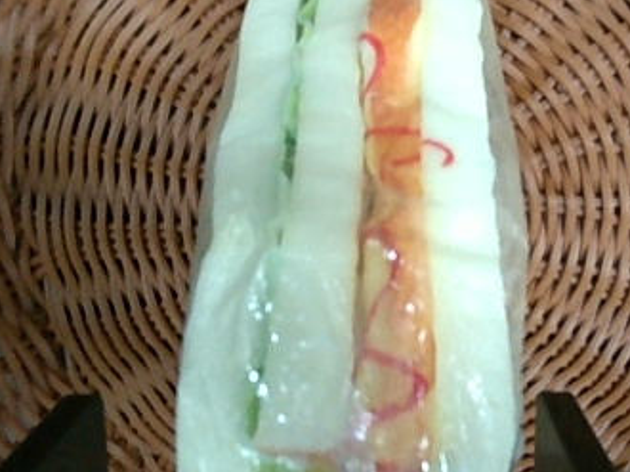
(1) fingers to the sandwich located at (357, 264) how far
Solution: The sandwich located at (357, 264) is located 6.0 cm from the end effector's fingertips.
